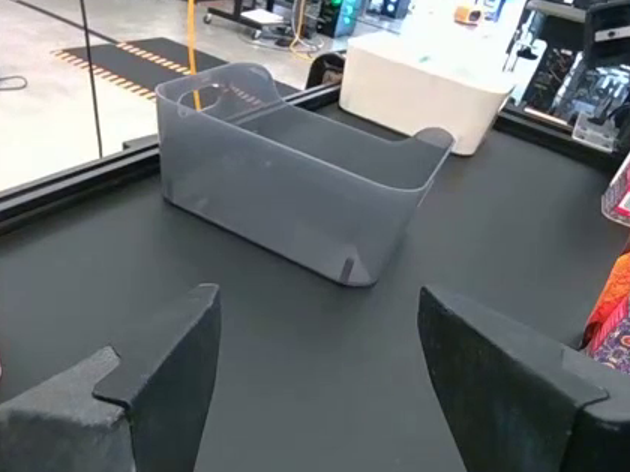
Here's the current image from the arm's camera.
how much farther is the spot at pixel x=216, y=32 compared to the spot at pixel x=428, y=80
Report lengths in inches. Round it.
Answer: 150
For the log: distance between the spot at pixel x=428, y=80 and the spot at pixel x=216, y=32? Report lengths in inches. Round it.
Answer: 169
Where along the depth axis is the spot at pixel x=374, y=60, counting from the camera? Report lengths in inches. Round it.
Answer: 22
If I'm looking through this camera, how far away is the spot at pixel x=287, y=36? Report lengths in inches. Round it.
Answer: 187
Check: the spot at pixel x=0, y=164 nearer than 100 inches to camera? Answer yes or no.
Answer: yes
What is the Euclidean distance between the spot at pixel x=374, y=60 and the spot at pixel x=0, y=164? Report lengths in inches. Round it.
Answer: 74
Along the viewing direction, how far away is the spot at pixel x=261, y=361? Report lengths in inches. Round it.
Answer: 10
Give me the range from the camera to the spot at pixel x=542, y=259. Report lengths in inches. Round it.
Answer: 17
